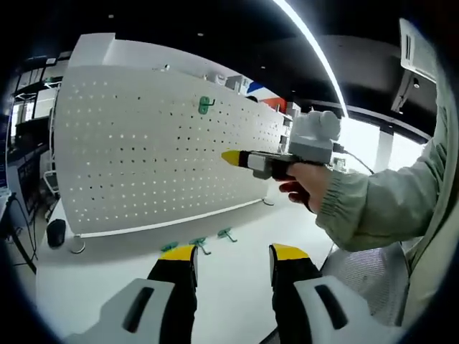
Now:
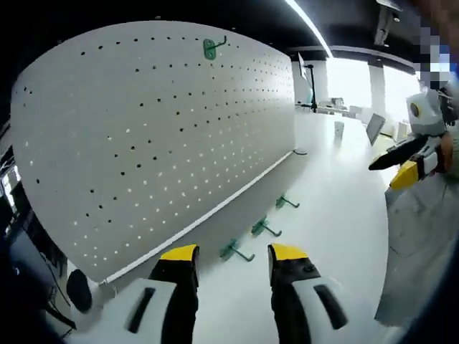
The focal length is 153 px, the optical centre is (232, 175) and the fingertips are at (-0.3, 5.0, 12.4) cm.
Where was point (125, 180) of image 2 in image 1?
[122, 178]
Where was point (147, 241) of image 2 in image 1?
[121, 221]
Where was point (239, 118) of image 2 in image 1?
[219, 164]
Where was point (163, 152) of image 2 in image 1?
[150, 170]
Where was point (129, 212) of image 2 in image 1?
[117, 198]
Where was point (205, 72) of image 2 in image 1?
[196, 123]
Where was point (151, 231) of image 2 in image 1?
[126, 216]
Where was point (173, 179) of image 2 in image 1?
[151, 190]
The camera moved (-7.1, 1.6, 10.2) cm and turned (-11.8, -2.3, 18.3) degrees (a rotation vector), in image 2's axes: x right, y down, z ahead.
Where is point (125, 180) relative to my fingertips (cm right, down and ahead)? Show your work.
Match in image 1: (122, 178)
Lens distortion: too large to triangulate
Depth ≈ 16.7 cm
Right of the camera ≈ -14.2 cm
Down from the camera ≈ 0.8 cm
Offset = (right, down, depth) - fingertips = (-14.2, 0.8, 16.7) - (-0.3, 5.0, 12.4) = (-13.9, -4.2, 4.3) cm
If I closed now, would that point be between the fingertips? no
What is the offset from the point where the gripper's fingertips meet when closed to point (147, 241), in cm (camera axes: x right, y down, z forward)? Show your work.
Match in image 1: (121, 221)
Lens distortion: too large to triangulate
Depth ≈ 20.6 cm
Right of the camera ≈ -14.0 cm
Down from the camera ≈ 10.9 cm
Offset = (right, down, depth) - fingertips = (-14.0, 10.9, 20.6) - (-0.3, 5.0, 12.4) = (-13.7, 5.9, 8.2) cm
If I closed now, would that point be between the fingertips? no
